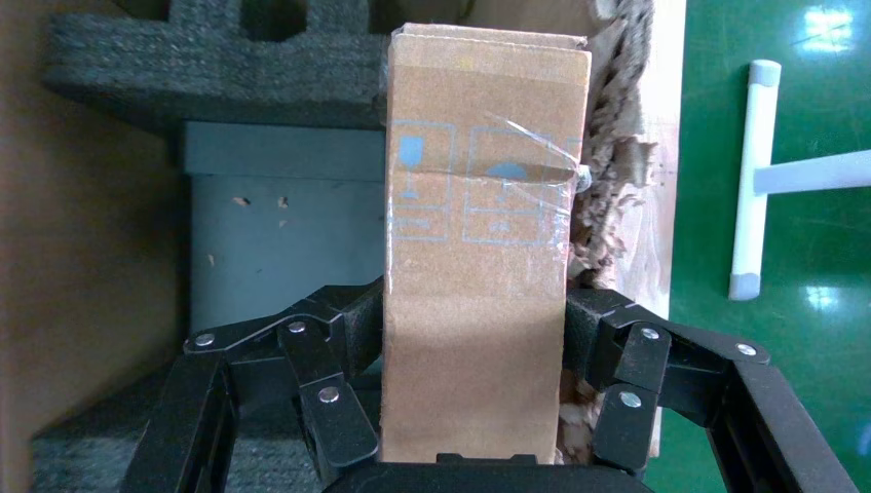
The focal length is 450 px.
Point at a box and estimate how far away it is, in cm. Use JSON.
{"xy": [479, 236], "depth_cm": 12.3}
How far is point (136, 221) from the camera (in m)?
0.36
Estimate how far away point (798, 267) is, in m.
0.37
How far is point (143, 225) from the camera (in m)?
0.37
